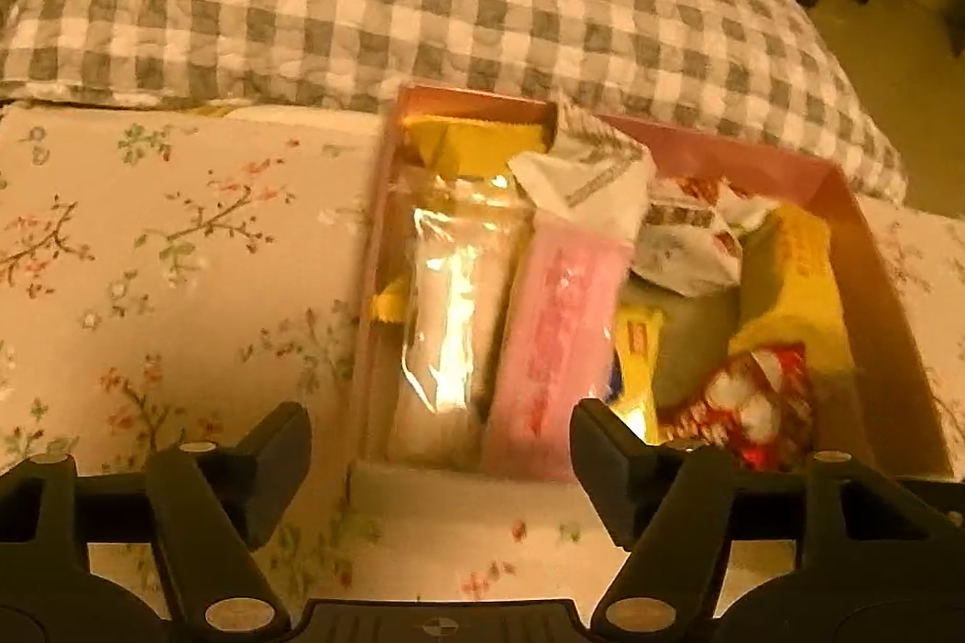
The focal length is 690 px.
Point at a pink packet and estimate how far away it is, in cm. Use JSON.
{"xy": [555, 364], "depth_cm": 22.5}
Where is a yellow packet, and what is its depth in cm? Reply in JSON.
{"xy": [636, 327], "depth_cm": 25.8}
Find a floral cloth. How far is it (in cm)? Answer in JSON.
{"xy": [132, 285], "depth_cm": 27.7}
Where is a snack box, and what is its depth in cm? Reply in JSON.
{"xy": [891, 426], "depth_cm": 26.7}
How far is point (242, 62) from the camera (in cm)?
34.0
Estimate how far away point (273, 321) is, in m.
0.280
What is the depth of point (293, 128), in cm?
35.2
